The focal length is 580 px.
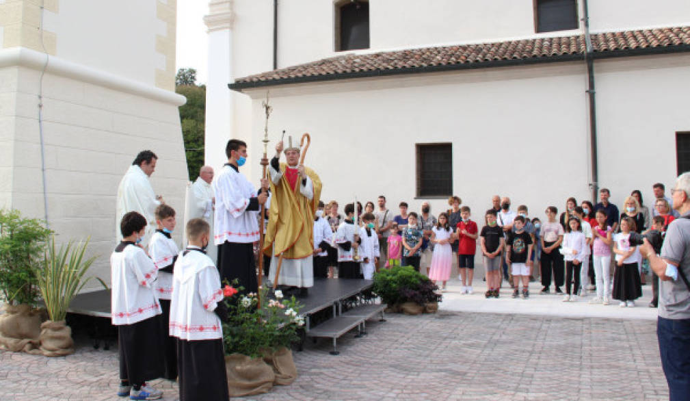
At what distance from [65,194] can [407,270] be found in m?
5.24

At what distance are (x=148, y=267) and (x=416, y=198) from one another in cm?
1107

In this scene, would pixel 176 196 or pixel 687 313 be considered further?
pixel 176 196

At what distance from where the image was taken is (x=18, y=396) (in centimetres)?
506

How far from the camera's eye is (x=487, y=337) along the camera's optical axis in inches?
301

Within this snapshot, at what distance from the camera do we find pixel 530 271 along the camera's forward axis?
11719mm

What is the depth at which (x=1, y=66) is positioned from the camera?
7129 millimetres

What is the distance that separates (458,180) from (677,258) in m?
11.3

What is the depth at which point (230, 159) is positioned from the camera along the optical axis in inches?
254

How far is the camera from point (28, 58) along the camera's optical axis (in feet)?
23.3

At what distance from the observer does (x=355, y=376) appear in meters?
5.86

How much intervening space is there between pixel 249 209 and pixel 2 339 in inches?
121

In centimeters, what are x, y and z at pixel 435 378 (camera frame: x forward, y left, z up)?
(578, -91, -177)

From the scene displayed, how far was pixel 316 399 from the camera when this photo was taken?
16.8ft

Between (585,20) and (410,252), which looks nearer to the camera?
(410,252)

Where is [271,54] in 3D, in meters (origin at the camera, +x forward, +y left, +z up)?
(19.55, 2.50, 4.94)

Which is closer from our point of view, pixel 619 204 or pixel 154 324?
pixel 154 324

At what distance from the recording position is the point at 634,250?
9.61 meters

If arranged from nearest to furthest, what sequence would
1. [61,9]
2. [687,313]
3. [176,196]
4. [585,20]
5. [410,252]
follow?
1. [687,313]
2. [61,9]
3. [176,196]
4. [410,252]
5. [585,20]

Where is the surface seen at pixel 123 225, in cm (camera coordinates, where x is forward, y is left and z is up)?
(510, 195, -22)

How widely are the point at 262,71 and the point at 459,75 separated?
7260 mm

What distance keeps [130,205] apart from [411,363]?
3.77 metres

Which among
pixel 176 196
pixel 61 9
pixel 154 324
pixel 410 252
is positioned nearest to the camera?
pixel 154 324
